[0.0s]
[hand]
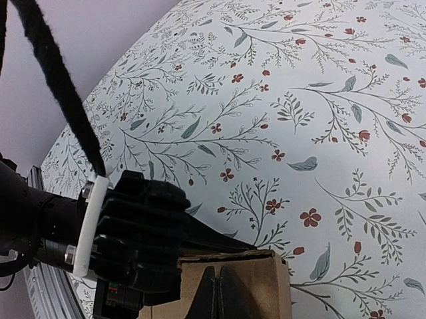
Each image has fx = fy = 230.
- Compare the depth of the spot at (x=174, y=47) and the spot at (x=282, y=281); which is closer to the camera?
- The spot at (x=282, y=281)
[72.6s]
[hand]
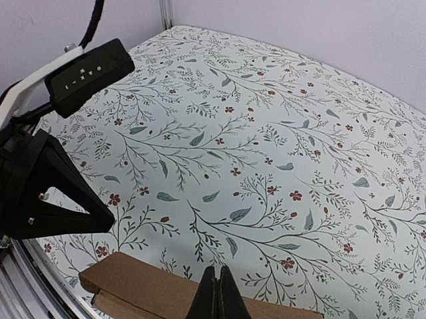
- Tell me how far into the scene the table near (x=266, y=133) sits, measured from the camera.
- 37.2 cm
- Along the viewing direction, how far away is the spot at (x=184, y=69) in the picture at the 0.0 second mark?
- 35.2 cm
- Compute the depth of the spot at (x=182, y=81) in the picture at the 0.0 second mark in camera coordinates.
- 33.7 cm
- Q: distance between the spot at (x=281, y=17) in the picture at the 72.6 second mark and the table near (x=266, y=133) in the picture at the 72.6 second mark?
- 37.9 cm
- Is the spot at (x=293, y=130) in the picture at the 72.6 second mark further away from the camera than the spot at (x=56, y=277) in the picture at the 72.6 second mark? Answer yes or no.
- Yes
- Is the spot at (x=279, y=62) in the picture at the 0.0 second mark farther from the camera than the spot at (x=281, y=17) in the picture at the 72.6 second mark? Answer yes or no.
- No
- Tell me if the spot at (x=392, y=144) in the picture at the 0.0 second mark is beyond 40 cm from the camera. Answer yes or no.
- No
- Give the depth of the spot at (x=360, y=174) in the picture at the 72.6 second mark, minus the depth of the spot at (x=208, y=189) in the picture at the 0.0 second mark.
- 8.6 cm
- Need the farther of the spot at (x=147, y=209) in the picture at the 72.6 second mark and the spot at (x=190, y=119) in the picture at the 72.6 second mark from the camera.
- The spot at (x=190, y=119) in the picture at the 72.6 second mark
